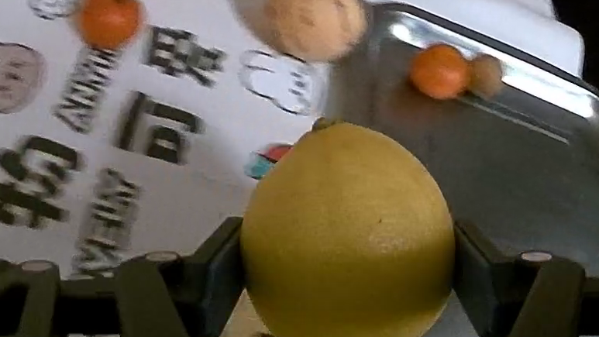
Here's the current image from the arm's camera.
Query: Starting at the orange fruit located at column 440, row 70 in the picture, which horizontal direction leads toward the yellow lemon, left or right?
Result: Left.
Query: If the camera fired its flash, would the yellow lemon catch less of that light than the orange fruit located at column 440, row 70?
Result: No.
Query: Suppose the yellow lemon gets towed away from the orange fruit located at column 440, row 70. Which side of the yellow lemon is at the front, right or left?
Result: Left.
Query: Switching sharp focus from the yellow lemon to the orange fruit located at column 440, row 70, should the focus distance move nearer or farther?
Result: Farther.
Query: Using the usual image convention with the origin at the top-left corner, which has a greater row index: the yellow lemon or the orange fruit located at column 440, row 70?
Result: The yellow lemon.
